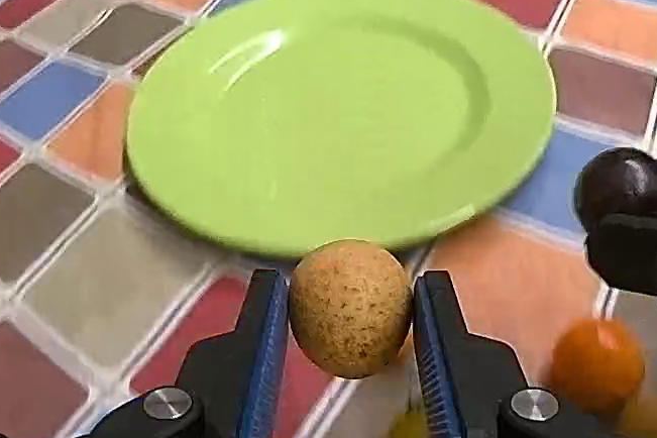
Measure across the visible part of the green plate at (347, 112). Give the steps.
Physical span ~ 21.7 cm
Edge pixels: (124, 133), (557, 100)
Apparent span = sqrt((557 - 124)**2 + (133 - 100)**2) = 434 px
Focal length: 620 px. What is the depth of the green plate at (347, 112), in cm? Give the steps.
Distance from the camera = focal length * physical span / apparent span = 620 * 21.7 / 434 = 31.0 cm
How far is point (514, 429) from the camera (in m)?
0.077
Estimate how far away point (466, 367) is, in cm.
9.5
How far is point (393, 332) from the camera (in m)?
0.120
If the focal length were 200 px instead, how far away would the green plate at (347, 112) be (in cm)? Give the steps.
Distance from the camera = focal length * physical span / apparent span = 200 * 21.7 / 434 = 10.0 cm
